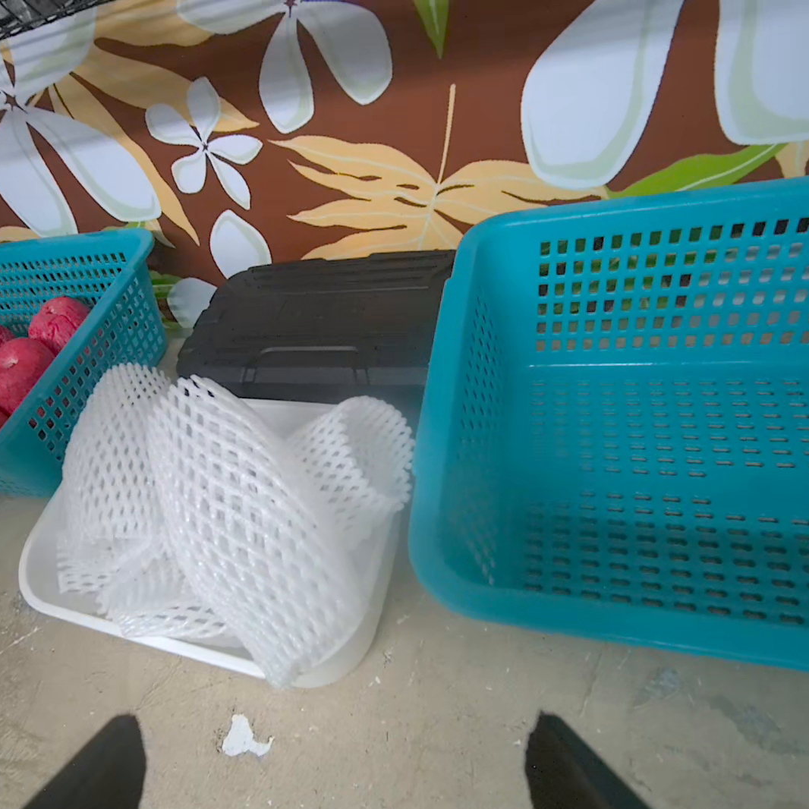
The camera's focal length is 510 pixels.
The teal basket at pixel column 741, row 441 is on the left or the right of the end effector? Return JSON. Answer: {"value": "right"}
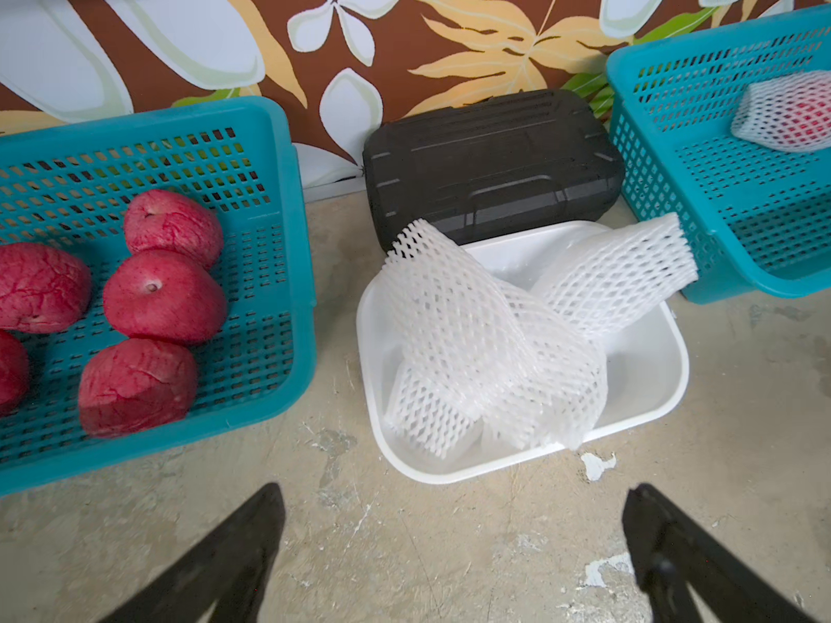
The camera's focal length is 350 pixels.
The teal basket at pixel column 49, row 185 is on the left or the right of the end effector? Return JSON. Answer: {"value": "left"}
